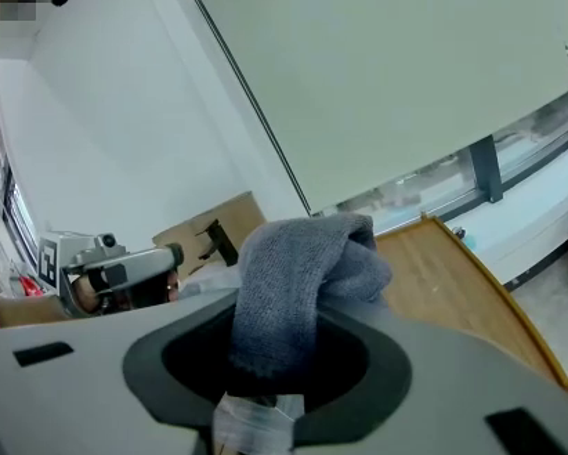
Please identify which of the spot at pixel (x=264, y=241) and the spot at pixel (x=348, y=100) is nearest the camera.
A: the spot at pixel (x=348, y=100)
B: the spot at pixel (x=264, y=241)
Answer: B
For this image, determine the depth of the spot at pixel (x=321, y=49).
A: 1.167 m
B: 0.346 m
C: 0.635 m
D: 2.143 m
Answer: C
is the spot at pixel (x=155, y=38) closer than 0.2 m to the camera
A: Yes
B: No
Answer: B
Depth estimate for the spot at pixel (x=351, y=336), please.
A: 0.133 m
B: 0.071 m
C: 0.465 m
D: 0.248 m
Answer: B
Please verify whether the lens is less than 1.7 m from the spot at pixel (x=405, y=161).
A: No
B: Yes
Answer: B
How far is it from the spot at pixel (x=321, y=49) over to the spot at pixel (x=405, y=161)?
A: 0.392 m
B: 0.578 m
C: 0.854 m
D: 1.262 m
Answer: B
